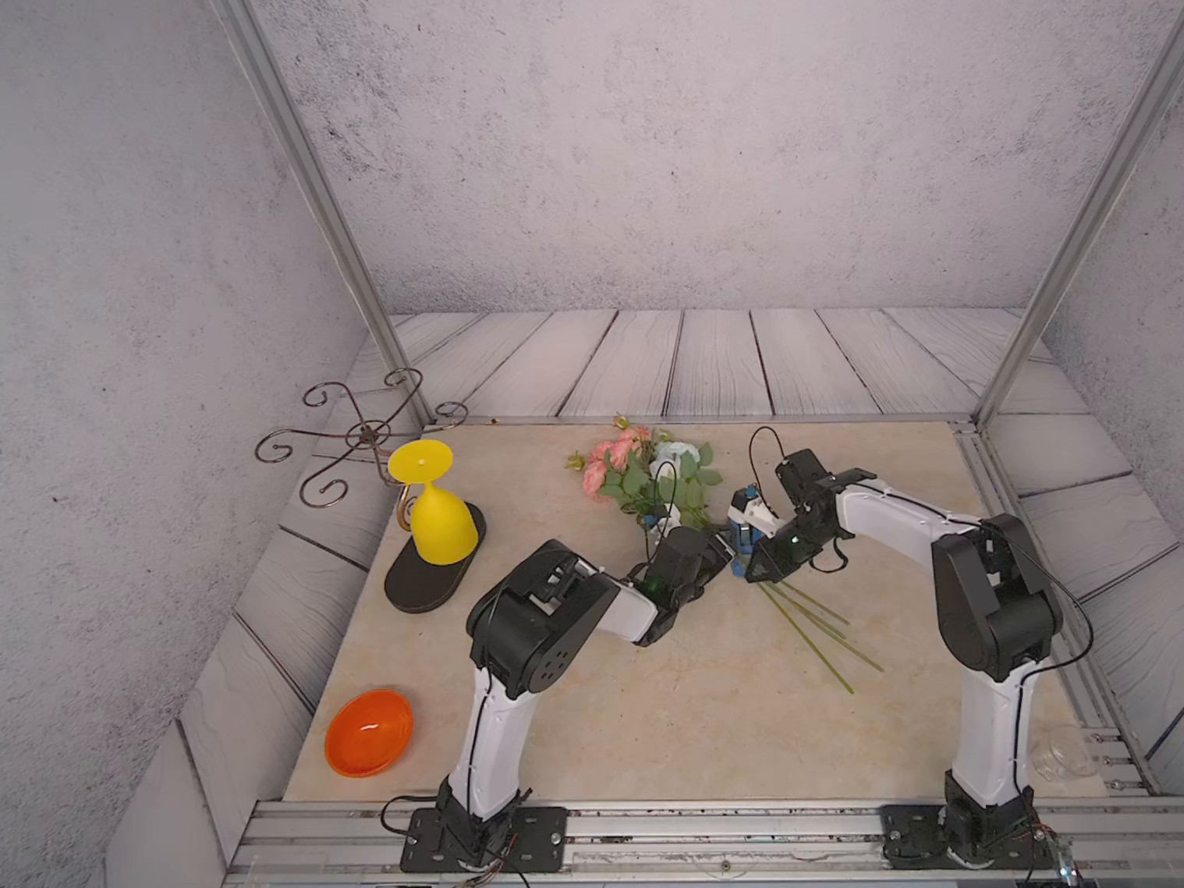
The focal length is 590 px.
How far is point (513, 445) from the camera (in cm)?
121.6
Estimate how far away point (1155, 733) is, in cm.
84.2
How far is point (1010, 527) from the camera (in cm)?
55.8
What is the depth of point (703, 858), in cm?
73.6
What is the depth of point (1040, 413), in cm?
109.8
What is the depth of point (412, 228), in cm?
95.8
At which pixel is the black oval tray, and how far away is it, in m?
(409, 582), 0.973 m
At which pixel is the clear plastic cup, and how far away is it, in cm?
(1070, 751), 81.2 cm
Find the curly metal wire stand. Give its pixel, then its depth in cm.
(403, 384), 117.6 cm
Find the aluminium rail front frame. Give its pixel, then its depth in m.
(1121, 842), 0.755 m
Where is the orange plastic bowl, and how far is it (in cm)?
(369, 732), 81.7 cm
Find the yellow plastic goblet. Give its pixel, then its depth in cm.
(445, 535), 78.3 cm
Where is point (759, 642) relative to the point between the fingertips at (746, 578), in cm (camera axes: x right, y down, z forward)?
1.9, 9.9, -1.3
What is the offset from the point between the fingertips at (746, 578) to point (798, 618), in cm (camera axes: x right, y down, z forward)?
7.3, 5.0, -5.2
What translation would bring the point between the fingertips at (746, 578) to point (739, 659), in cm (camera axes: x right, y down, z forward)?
-1.4, 11.8, -3.8
